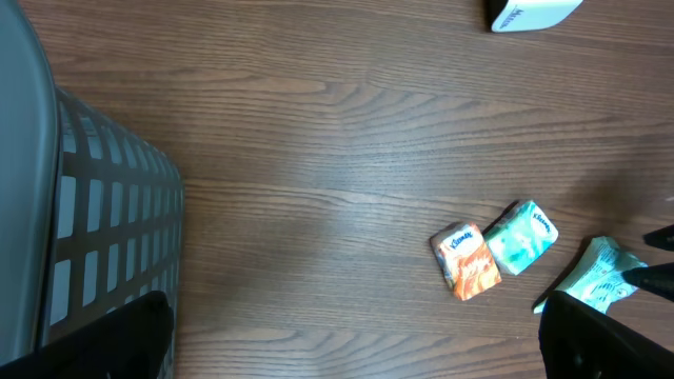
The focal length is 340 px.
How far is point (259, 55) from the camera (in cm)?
38.9
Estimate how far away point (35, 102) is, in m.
0.113
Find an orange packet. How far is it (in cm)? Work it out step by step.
Location: (464, 257)
Opposite edges: (448, 227), (481, 291)
Size in the image = √((481 - 448)² + (291 - 227)²) = 72 px
Actual size ≈ 8.0 cm
Depth = focal length × actual size / size in the image = 340 × 8.0 / 72 = 37.8 cm
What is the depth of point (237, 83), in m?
0.386
